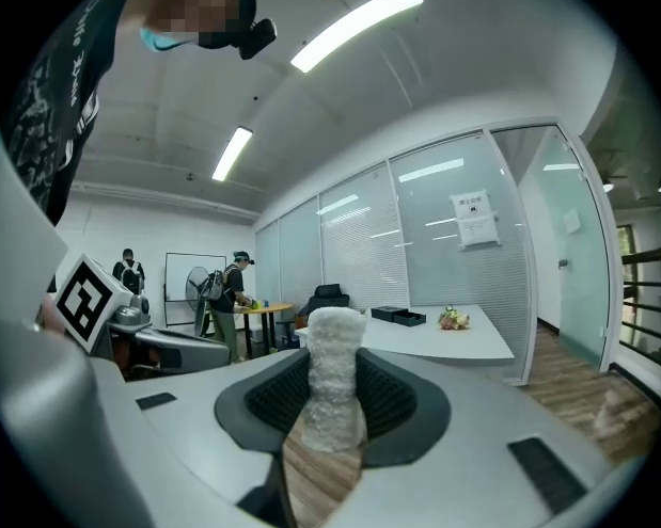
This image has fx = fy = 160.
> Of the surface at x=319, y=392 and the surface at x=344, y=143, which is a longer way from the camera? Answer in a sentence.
The surface at x=344, y=143 is the farther one.
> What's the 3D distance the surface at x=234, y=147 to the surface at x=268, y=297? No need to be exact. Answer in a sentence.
They're about 2.8 meters apart.
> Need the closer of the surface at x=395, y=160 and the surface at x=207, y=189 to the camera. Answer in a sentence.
The surface at x=395, y=160 is nearer the lens.
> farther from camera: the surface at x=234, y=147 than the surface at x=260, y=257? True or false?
False
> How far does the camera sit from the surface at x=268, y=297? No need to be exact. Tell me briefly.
Approximately 3.3 meters.
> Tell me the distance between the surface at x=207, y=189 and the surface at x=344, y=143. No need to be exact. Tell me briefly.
Approximately 3.3 meters.
